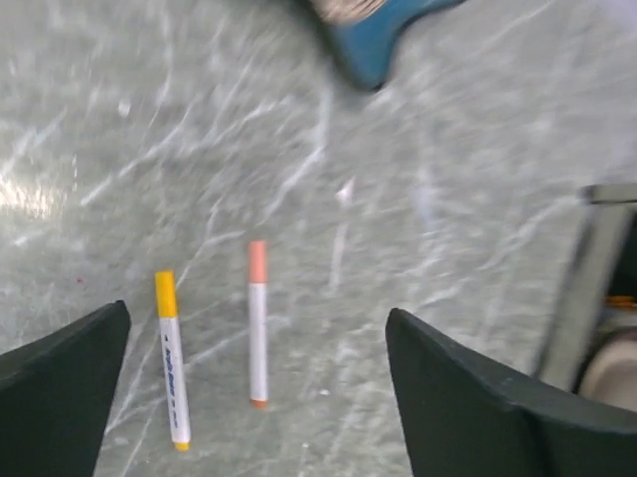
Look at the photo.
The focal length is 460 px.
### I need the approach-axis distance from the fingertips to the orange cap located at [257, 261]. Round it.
about 5 inches

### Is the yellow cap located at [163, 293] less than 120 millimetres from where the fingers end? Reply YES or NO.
NO

